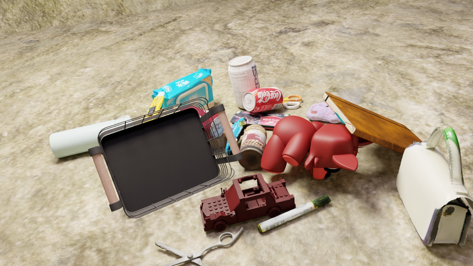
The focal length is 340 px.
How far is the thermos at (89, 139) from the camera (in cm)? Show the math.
Edges: (49, 138), (130, 118)
Physical span across the view ≈ 21.8 cm
Span in the image = √((130 − 49)² + (138 − 118)²) = 83 px
Depth = focal length × physical span ÷ span in the image = 340 × 21.8 ÷ 83 = 89.3 cm
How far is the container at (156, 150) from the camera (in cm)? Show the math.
Edges: (101, 181), (232, 131)
Physical span across the view ≈ 26.2 cm
Span in the image = √((232 − 101)² + (181 − 131)²) = 140 px
Depth = focal length × physical span ÷ span in the image = 340 × 26.2 ÷ 140 = 63.6 cm
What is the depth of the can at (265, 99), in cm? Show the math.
Edges: (242, 102), (283, 96)
Physical span across the view ≈ 11.2 cm
Span in the image = √((283 − 242)² + (102 − 96)²) = 41 px
Depth = focal length × physical span ÷ span in the image = 340 × 11.2 ÷ 41 = 92.9 cm
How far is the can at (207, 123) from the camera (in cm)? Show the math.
Edges: (188, 107), (224, 107)
Physical span across the view ≈ 8.5 cm
Span in the image = 224 − 188 = 36 px
Depth = focal length × physical span ÷ span in the image = 340 × 8.5 ÷ 36 = 80.3 cm
